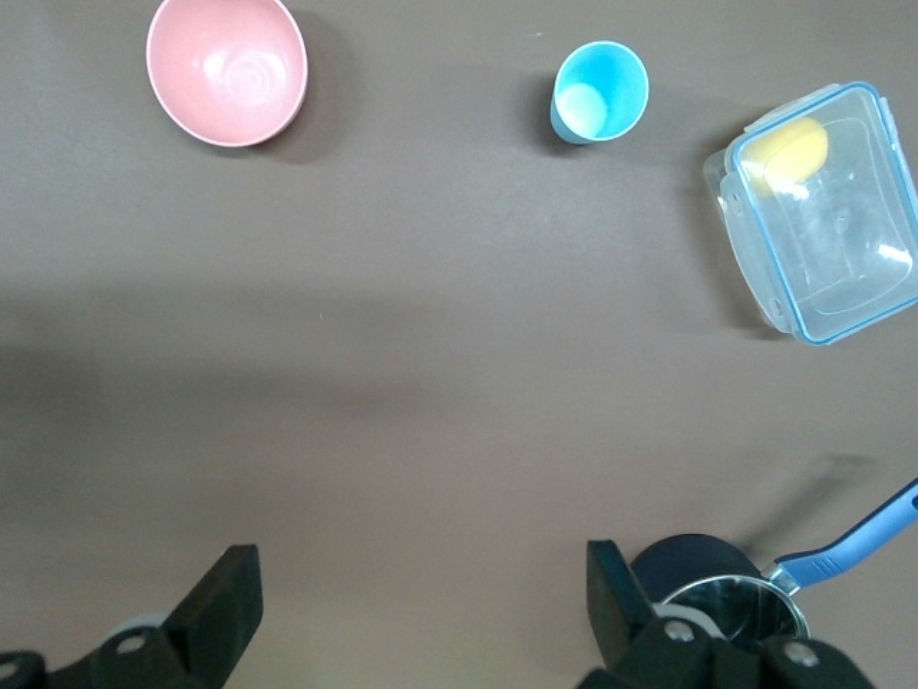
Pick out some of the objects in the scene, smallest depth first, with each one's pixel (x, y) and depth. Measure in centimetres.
yellow lemon: [785, 157]; 46.6 cm
clear plastic container: [816, 198]; 47.5 cm
pink bowl: [228, 72]; 49.2 cm
blue cup: [600, 92]; 50.6 cm
saucepan with blue handle: [706, 577]; 52.3 cm

